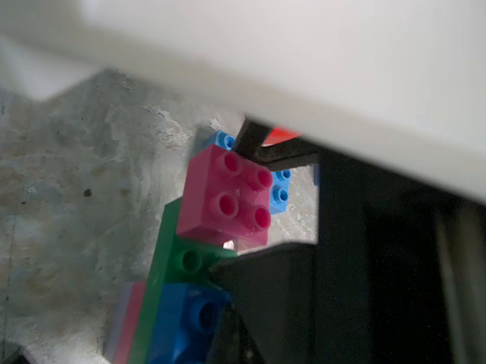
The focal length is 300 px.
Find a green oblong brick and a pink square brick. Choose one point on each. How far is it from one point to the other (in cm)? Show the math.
Green oblong brick: pixel (182, 259), depth ≈ 10.9 cm
Pink square brick: pixel (226, 187), depth ≈ 11.0 cm
Difference in the image plane ≈ 2.9 cm
Depth difference = 11.0 − 10.9 = 0.1 cm
Distance = √(difference in the image plane² + depth difference²) = √(2.9² + 0.1²) = 2.9 cm
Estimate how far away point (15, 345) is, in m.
0.126
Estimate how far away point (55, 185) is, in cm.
15.3
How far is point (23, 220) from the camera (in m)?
0.141
